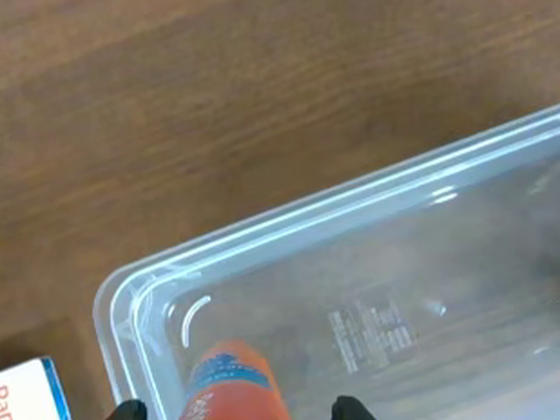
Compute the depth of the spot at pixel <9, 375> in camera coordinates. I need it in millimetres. 304
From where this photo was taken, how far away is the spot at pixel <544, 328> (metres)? 0.340
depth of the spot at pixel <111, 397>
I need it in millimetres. 328
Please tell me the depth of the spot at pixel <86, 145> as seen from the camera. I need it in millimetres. 358
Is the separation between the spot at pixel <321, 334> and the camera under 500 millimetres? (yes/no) yes
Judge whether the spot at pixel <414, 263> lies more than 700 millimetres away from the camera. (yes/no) no
